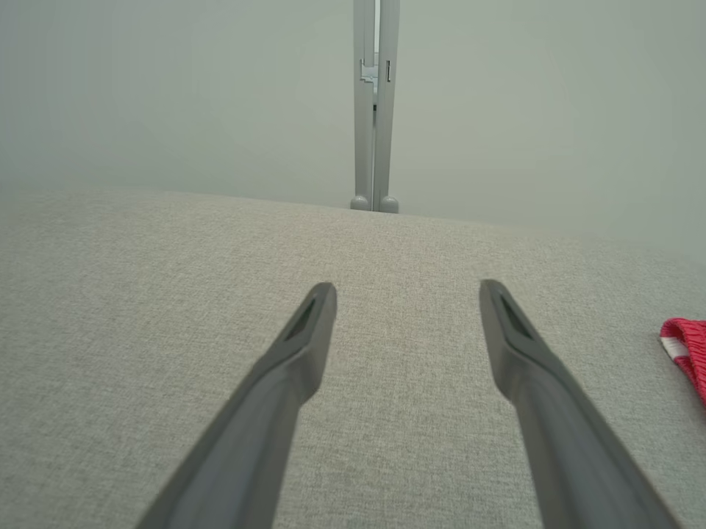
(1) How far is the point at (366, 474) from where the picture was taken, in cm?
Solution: 18.1
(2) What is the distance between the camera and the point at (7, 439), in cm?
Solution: 19.9
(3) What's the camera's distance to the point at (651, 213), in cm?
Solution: 63.6
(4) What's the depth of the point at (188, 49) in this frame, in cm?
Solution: 63.0
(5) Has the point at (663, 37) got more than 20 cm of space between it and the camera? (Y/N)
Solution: Y
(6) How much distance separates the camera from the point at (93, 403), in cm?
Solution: 21.5
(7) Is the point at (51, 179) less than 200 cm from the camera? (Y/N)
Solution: Y
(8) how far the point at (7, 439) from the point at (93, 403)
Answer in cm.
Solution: 4.1
